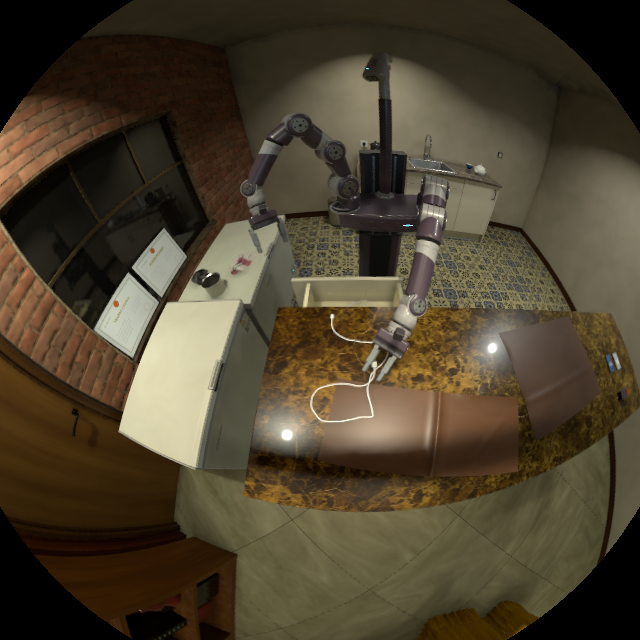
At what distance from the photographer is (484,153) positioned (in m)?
1.755

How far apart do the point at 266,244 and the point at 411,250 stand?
1.712 m

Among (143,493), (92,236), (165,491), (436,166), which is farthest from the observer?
(436,166)

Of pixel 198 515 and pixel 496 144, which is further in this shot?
pixel 496 144

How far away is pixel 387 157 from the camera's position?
0.724 m

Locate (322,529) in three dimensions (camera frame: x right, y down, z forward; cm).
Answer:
(1.6, 135.7, 99.4)

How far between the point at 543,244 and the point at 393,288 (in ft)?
11.011

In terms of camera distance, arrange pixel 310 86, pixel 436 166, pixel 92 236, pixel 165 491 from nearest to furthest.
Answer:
pixel 92 236 → pixel 165 491 → pixel 310 86 → pixel 436 166

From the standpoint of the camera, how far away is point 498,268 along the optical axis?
6.826 feet

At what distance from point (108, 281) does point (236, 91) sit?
255.7 cm

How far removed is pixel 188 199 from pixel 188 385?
149.5cm

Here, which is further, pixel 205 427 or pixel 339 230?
pixel 339 230

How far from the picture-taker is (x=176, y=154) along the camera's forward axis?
1147 mm

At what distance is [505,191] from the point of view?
2.077 metres

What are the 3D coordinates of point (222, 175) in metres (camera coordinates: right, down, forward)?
(-0.957, -1.418, 1.726)

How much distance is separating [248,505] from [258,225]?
1.689 meters

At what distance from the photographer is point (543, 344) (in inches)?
22.80

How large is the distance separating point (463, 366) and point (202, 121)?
2488mm

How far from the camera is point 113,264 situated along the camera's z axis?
2.793 feet

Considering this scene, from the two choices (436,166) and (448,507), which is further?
(436,166)

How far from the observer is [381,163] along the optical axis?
29.92 inches

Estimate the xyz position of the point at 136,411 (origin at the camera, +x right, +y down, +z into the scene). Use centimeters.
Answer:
(-91.2, 45.5, 77.9)

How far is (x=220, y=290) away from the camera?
48.46 inches
